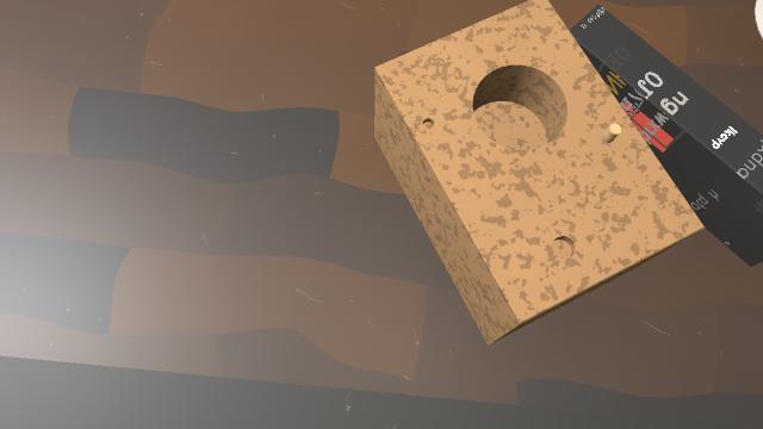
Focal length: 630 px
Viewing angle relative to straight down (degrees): 18°
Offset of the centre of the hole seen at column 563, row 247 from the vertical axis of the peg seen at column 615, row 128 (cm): 5 cm
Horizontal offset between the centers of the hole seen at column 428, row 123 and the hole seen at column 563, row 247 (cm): 7 cm
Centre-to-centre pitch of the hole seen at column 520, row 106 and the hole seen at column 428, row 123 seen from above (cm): 4 cm
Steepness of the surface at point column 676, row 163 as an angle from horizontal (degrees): 90°
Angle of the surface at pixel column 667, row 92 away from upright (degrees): 90°
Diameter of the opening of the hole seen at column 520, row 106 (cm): 4 cm
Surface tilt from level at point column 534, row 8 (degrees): 0°
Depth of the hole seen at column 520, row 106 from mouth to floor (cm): 3 cm
